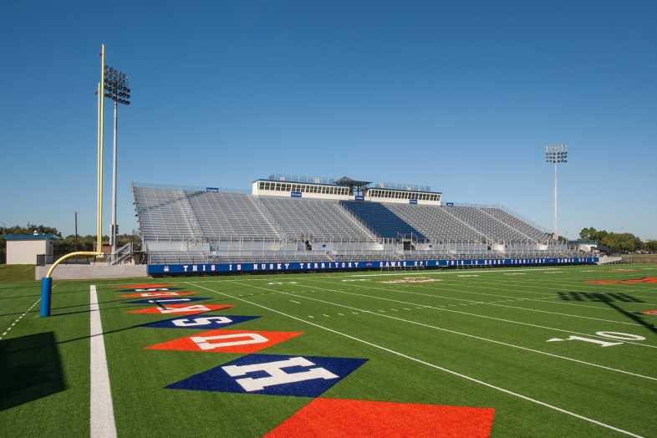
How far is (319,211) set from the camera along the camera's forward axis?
5022 cm

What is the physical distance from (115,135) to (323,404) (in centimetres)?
2922

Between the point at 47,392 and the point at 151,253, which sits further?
the point at 151,253

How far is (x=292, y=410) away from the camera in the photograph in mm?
5453

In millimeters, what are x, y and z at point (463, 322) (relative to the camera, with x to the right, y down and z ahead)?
(3520, 2692, 11945)

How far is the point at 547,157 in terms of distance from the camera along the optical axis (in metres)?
62.9

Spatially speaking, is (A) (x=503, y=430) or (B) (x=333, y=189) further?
(B) (x=333, y=189)

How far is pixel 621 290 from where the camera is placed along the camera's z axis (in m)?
20.8

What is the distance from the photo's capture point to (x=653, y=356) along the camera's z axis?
8.34 m

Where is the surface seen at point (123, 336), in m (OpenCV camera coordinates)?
(-4.40, 2.52, 9.81)

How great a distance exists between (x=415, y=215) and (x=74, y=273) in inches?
1502

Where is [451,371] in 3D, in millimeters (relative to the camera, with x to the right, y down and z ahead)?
(1947, 2409, 7234)

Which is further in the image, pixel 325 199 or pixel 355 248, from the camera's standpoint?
pixel 325 199

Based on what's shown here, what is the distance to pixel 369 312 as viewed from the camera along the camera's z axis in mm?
13609

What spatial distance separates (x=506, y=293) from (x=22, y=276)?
31.4 m

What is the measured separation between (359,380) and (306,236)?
35899 millimetres

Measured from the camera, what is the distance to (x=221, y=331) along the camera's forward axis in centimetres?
1044

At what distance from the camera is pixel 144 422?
508 centimetres

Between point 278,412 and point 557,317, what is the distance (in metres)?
10.3

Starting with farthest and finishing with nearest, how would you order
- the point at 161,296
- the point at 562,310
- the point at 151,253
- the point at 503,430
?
the point at 151,253, the point at 161,296, the point at 562,310, the point at 503,430

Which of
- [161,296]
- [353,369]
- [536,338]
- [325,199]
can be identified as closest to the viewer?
[353,369]

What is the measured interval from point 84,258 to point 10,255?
1459cm

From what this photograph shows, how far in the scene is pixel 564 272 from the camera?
35.2 metres
